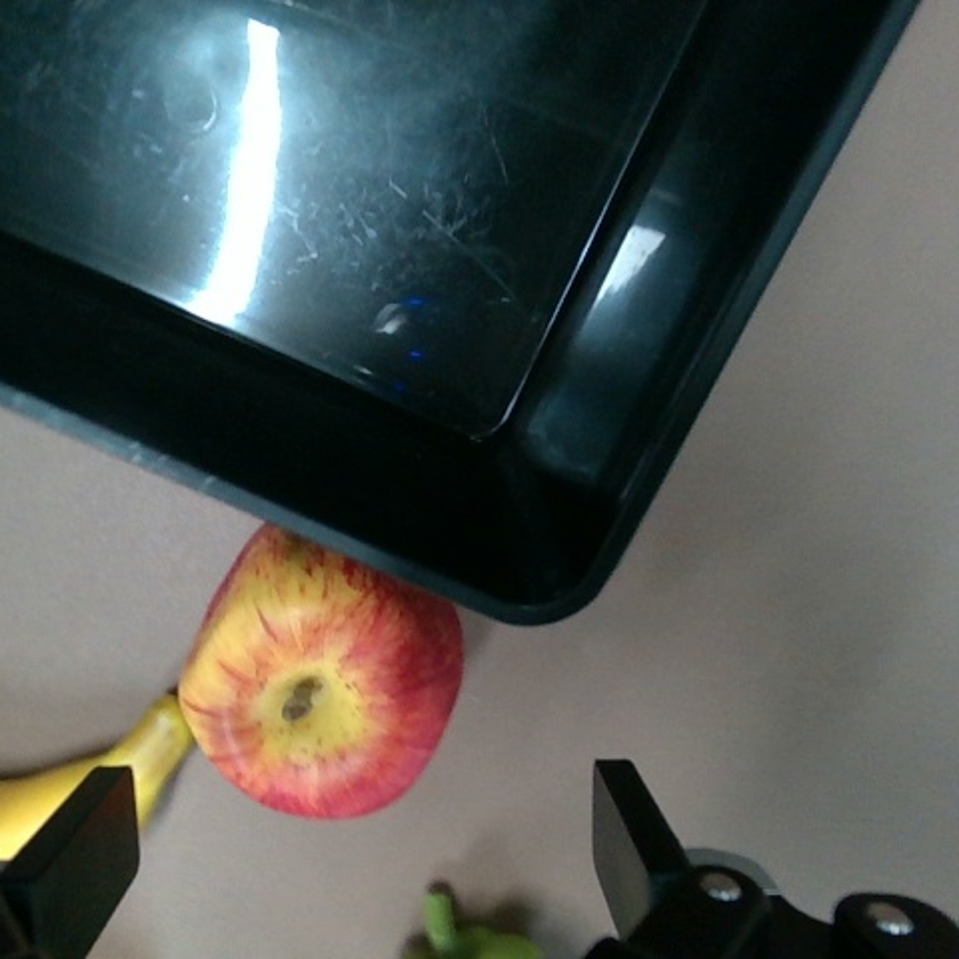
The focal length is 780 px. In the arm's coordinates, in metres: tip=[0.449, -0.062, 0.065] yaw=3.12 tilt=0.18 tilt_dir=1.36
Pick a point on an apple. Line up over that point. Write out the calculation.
Apple: pixel (320, 678)
Spot straight below the gripper: (373, 749)
Offset right in the image ≈ -0.011 m
Offset up in the image ≈ 0.016 m
Image right, in the arm's axes = (cos(yaw), sin(yaw)) = (cos(3.12), sin(3.12)) = (-1.000, 0.022)
Image up, in the arm's axes = (-sin(yaw), cos(yaw)) = (-0.022, -1.000)
Move = offset right * image right + offset up * image up = -0.011 * (-1.000, 0.022) + 0.016 * (-0.022, -1.000) = (0.011, -0.016) m
Goal = tip + move = (0.449, -0.062) + (0.011, -0.016) = (0.460, -0.078) m
Length of the move = sqrt(0.011^2 + (-0.016)^2) = 0.019 m
Lined up to begin with (within 0.02 m)? 0.019 < 0.02, so yes
